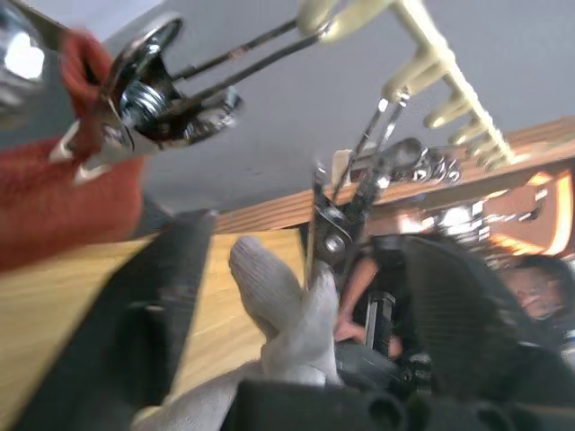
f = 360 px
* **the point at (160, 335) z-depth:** 6.4 cm.
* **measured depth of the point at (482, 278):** 7.8 cm.
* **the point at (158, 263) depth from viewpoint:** 7.1 cm.
